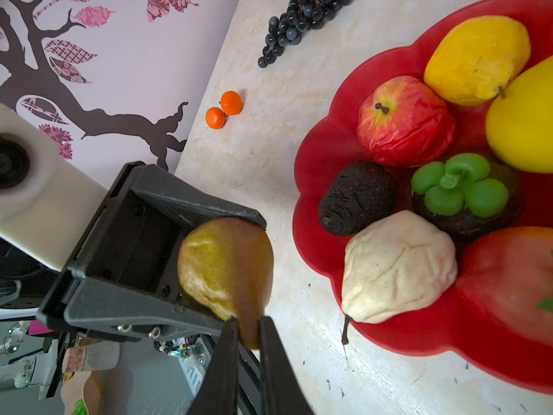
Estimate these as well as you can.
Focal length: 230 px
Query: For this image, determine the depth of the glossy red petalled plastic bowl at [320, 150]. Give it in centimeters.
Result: about 27.6 cm
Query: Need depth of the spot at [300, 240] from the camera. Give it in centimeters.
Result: about 25.3 cm
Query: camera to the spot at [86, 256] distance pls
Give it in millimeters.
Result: about 115 mm
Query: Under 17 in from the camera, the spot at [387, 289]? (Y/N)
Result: Y
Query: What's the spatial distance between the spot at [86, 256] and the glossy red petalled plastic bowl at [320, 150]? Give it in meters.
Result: about 0.238 m
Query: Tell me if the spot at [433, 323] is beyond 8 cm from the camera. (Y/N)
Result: Y
